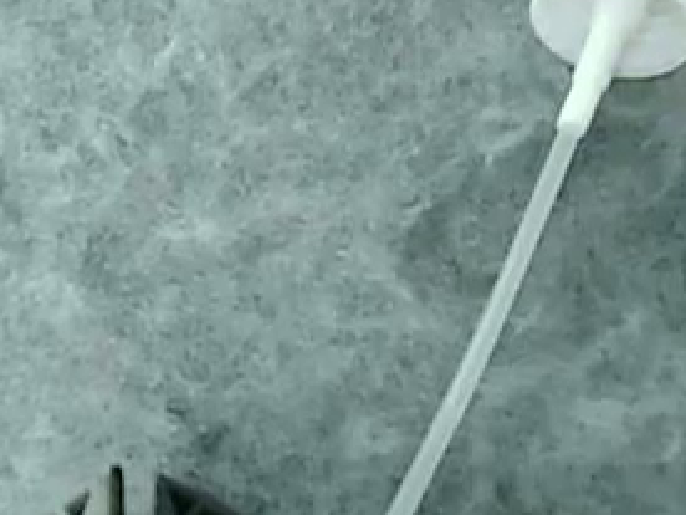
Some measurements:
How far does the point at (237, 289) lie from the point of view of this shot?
15.5 cm.
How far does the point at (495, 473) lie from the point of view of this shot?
14.9 cm.
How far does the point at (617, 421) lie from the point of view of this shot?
15.1 cm.
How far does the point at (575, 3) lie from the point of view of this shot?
15.8 cm.
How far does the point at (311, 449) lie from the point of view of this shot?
14.8 cm.
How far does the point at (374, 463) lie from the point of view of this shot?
14.8 cm.
